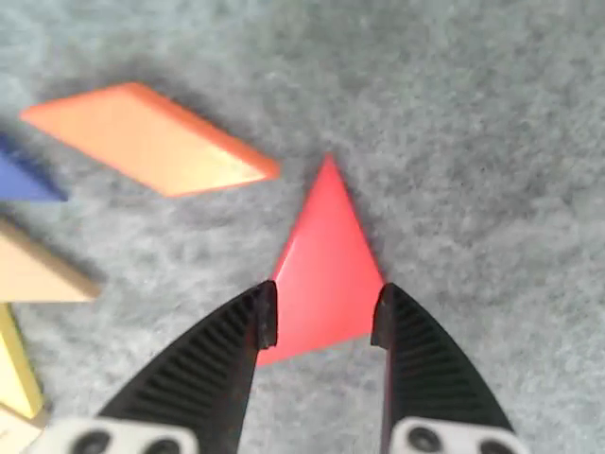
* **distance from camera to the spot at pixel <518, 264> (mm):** 153
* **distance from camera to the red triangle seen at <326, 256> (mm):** 148
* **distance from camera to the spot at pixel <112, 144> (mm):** 126
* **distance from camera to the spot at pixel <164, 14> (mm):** 117
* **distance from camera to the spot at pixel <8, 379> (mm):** 177
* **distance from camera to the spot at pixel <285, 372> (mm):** 181
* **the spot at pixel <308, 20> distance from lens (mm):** 117
